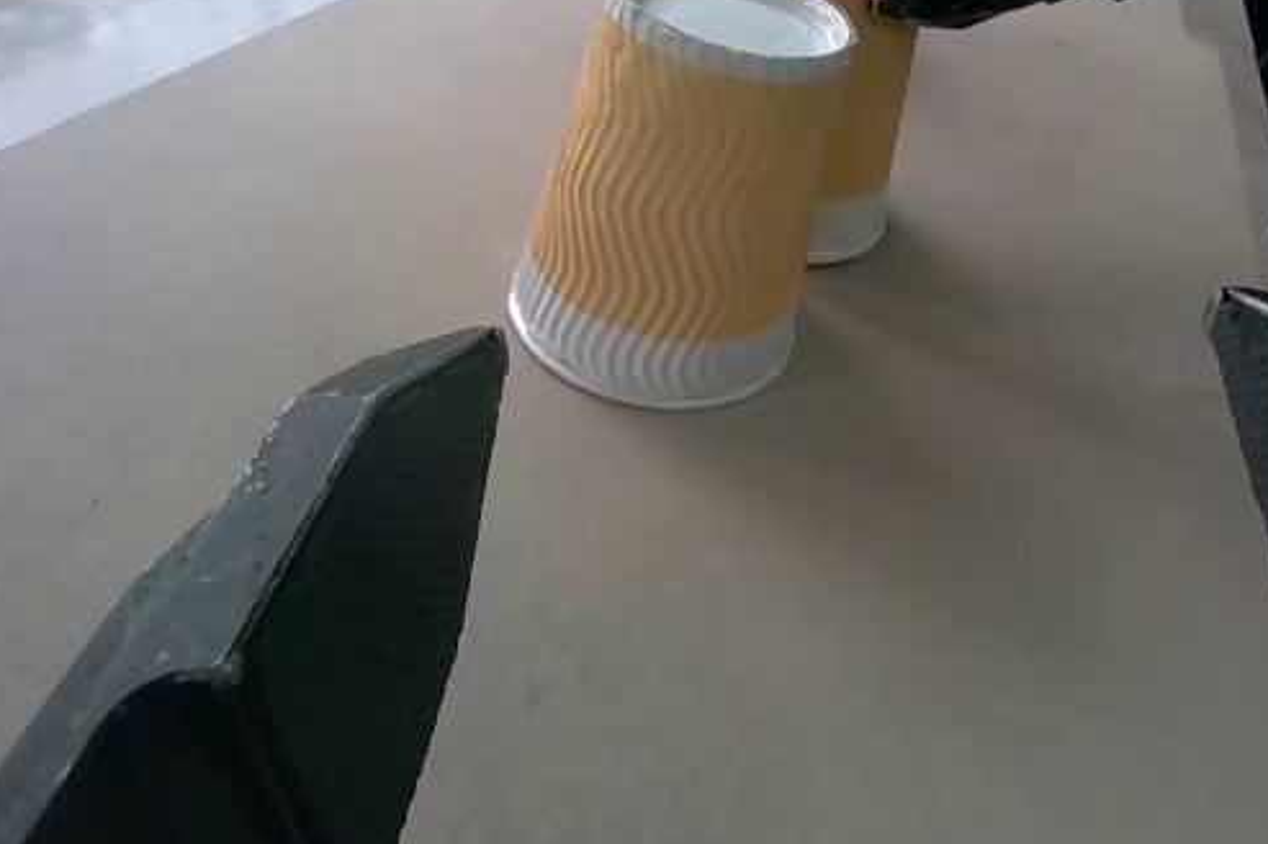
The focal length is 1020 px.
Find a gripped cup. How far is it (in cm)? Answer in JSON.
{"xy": [873, 101], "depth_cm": 27.0}
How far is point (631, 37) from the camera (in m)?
0.20
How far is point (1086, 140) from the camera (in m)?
0.41
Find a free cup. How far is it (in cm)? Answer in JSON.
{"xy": [690, 181], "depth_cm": 20.2}
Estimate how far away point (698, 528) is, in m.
0.20
